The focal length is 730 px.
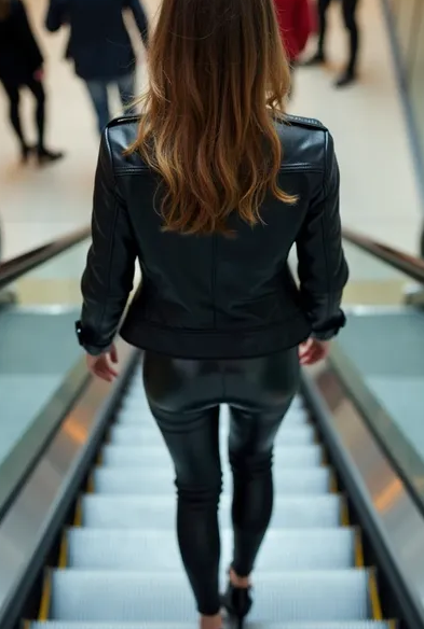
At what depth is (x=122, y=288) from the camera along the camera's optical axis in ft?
4.64

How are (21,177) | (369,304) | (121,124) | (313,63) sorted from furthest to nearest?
1. (313,63)
2. (21,177)
3. (369,304)
4. (121,124)

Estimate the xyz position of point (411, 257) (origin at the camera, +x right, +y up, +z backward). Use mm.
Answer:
(639, 181, -2345)

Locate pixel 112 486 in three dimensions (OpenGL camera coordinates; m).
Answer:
(-0.38, -0.66, -2.82)

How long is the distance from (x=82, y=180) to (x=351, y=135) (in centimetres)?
232

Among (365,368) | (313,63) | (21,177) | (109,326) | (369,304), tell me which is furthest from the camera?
(313,63)

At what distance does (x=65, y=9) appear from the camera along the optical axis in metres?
4.61

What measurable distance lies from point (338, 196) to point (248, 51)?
1.04ft

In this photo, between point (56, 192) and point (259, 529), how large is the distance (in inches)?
181

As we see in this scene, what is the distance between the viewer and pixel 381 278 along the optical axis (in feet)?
14.5

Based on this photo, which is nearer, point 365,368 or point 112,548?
point 112,548

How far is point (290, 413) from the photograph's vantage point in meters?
3.73

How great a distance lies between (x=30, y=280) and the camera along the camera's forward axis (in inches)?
148

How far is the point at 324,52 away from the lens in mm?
7161

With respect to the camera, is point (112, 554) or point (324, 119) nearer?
point (112, 554)

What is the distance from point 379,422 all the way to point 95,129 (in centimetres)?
452

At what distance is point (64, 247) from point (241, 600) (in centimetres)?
150

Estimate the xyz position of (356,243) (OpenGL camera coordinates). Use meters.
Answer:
(0.61, 0.30, -3.11)

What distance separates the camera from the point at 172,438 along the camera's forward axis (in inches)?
61.4

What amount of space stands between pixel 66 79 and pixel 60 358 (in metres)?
4.69

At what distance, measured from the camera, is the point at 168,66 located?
3.76ft

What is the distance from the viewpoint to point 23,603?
187cm

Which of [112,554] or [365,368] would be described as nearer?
[112,554]
